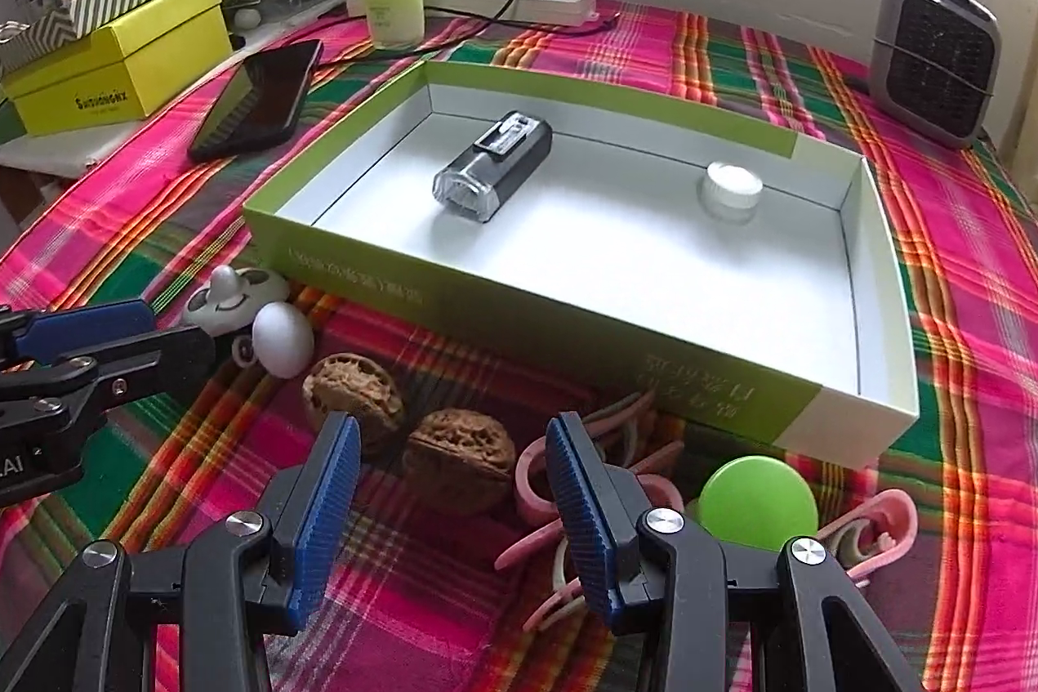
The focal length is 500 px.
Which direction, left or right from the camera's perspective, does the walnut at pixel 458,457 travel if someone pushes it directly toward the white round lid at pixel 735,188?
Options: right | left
right
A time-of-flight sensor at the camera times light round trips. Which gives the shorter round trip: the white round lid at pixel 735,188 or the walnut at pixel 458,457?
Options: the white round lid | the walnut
the walnut
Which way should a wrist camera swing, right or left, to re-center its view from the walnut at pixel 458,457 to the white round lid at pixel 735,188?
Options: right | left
right
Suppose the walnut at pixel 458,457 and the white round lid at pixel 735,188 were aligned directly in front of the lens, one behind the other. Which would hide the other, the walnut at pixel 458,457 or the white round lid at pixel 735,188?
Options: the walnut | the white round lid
the walnut
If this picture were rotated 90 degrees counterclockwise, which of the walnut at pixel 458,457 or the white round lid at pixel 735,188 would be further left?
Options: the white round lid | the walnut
the white round lid
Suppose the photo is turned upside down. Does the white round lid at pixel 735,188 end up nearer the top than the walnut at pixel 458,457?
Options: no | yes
no
